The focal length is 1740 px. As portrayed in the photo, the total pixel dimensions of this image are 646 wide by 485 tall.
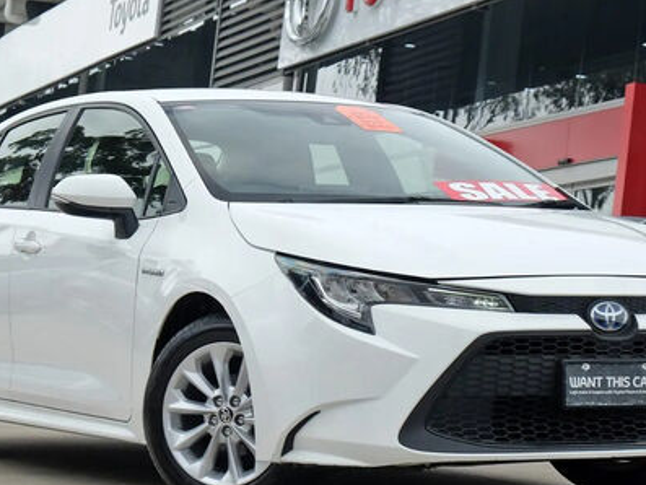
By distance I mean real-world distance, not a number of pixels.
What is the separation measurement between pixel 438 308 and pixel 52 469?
8.41ft

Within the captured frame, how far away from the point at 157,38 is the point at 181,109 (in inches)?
1167

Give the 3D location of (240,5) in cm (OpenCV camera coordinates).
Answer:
(-156, -444, 3264)

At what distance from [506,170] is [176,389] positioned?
173 centimetres

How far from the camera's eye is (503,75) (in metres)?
24.9

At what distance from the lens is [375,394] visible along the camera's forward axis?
5.13 meters

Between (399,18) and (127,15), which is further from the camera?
(127,15)

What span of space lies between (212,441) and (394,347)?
0.80m

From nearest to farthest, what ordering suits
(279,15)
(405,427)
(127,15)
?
(405,427)
(279,15)
(127,15)

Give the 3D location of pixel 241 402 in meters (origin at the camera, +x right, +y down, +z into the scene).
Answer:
(-0.26, 0.51, 5.49)

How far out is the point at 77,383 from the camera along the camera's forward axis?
635 cm

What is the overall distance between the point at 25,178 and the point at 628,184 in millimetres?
14731

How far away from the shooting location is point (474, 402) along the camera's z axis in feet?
17.1

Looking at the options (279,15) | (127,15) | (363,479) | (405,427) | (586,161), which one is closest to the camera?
(405,427)

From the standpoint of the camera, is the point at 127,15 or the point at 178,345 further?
the point at 127,15

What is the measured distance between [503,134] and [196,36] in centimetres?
1197

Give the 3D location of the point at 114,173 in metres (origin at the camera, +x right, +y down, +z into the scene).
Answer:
(-0.79, -0.26, 6.63)

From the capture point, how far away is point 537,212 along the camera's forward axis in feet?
19.8

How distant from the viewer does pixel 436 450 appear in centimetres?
516

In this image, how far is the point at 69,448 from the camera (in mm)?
8157

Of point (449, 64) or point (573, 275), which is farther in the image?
point (449, 64)

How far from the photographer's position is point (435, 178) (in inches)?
249

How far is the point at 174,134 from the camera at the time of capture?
6318 mm
